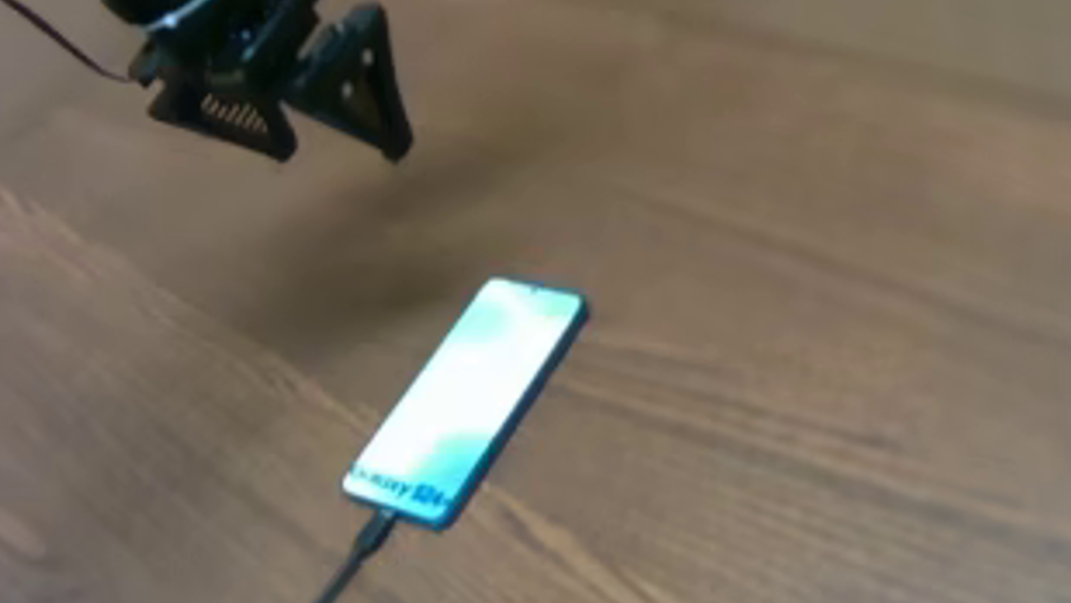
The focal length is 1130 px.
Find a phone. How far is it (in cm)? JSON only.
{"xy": [438, 441], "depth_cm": 60.5}
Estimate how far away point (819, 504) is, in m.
0.532
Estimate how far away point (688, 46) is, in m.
0.815
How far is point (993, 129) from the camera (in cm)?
67.9
